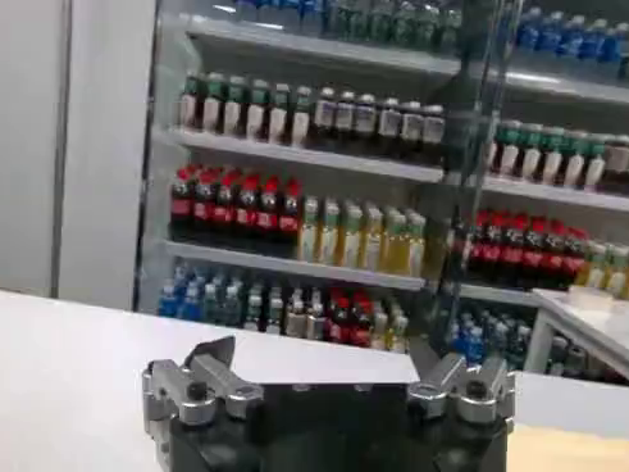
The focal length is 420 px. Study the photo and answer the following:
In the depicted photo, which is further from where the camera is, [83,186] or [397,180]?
[83,186]

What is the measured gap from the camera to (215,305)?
54.94 inches

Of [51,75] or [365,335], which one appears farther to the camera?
[51,75]

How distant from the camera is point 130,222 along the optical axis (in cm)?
197.0

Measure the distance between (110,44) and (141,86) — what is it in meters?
0.225

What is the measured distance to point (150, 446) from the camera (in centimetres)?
37.3

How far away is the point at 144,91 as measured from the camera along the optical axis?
189.4cm

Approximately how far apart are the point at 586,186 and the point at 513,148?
0.962ft

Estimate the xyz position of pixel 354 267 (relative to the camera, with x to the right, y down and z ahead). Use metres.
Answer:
(0.132, 0.105, 1.426)

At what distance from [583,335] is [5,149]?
2369mm

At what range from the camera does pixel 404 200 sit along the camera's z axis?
174.2 centimetres

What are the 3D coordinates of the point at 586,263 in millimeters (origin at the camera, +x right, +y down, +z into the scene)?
(922, 94, 1462)

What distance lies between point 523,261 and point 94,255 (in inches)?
72.76

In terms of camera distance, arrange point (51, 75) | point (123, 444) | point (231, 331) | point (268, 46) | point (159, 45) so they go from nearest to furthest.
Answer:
point (123, 444) < point (231, 331) < point (159, 45) < point (268, 46) < point (51, 75)

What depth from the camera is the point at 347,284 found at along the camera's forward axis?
5.158ft

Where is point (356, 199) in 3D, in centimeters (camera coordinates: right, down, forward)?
(16.9, -14.7, 172.3)

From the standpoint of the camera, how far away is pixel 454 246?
1316 mm

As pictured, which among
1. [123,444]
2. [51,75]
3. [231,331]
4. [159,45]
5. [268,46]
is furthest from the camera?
[51,75]

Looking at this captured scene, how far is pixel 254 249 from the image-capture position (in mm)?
1402

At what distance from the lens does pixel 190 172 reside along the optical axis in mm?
1434

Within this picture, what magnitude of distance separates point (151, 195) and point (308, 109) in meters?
0.570

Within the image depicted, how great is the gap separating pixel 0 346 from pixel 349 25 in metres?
1.302

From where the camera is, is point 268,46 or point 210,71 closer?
point 268,46
